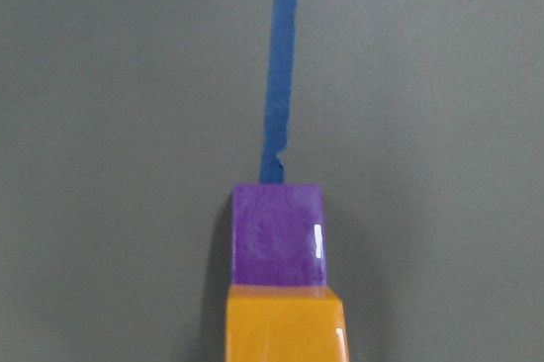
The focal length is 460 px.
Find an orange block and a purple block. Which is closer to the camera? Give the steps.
Orange block: pixel (286, 340), depth ≈ 12.3 cm
Purple block: pixel (277, 218), depth ≈ 15.5 cm
Comparison: 12.3 < 15.5
Closer: orange block
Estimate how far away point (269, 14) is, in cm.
18.8
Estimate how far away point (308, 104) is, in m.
0.185
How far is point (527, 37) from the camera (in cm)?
18.5
